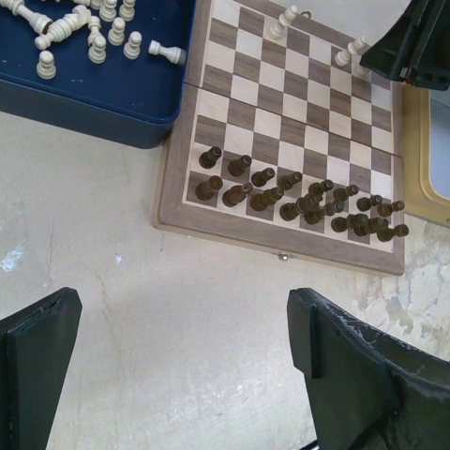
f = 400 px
Query: Which side would I find the dark blue tray seen at (60, 94) on relative to my fingers, left or right?
Options: right | left
Result: left
Query: Test item: indicate whether the yellow-rimmed tin seen at (413, 141) is located left or right of the gripper.
Options: right | left
Result: right
Query: Could you estimate how far the yellow-rimmed tin seen at (413, 141) is from the camera?
Options: 9.2 in | 18.9 in
Result: 18.9 in
Query: how far is the dark blue tray seen at (60, 94) in front of gripper along the direction its pointing
Options: 15.6 in | 8.3 in
Result: 8.3 in
